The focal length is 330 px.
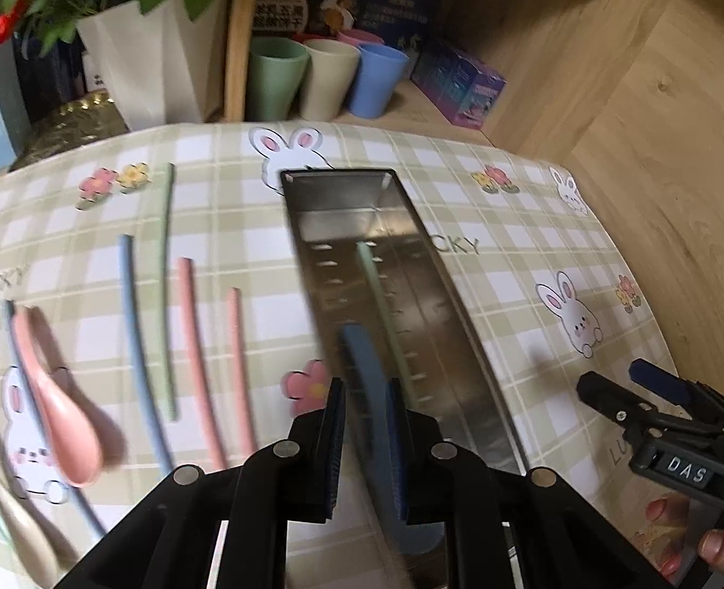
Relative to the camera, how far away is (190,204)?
0.240 metres

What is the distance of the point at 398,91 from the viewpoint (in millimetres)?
520

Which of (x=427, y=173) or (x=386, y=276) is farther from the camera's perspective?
(x=427, y=173)

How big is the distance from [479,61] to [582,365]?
1.681 feet

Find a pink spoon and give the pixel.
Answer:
(61, 423)

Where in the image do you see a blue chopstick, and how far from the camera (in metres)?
(134, 342), 0.172 metres

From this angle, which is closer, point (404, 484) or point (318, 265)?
point (404, 484)

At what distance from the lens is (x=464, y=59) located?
0.423 metres

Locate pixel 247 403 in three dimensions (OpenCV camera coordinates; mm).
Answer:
(-67, 63, 175)

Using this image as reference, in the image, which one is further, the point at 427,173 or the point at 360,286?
the point at 427,173

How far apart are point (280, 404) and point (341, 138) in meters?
0.278

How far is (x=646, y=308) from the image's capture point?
0.356 metres

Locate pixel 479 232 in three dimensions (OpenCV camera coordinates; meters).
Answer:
(0.117, -0.062, 0.312)

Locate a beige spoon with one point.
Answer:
(19, 525)

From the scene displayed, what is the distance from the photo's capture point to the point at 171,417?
0.515ft

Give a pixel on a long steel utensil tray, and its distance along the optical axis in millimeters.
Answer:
[452, 332], 208 millimeters

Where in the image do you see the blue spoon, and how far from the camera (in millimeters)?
[367,374], 184 millimeters

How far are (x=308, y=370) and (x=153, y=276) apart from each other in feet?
0.423

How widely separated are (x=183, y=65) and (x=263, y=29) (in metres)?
0.209

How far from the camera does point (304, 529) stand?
14.5 cm

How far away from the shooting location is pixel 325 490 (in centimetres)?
6.4

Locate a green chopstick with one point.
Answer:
[379, 294]

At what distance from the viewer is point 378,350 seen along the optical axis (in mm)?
215
